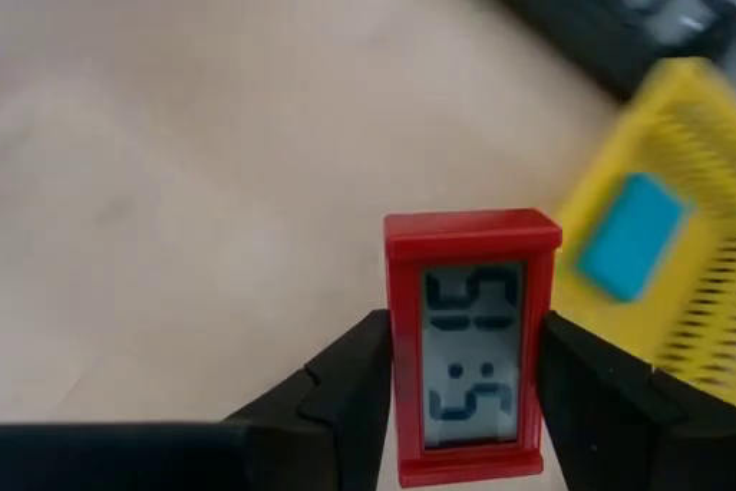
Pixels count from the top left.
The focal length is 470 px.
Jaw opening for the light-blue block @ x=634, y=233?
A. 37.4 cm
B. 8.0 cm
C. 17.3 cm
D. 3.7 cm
D.
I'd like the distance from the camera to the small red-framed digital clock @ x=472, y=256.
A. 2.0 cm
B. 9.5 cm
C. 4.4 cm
B.
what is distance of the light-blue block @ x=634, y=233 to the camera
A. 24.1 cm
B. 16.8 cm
A.
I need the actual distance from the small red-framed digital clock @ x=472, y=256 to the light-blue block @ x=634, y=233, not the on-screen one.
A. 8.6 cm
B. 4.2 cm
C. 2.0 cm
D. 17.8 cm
D.
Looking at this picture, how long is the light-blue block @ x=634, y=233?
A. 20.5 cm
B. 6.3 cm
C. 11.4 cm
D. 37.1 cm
B.
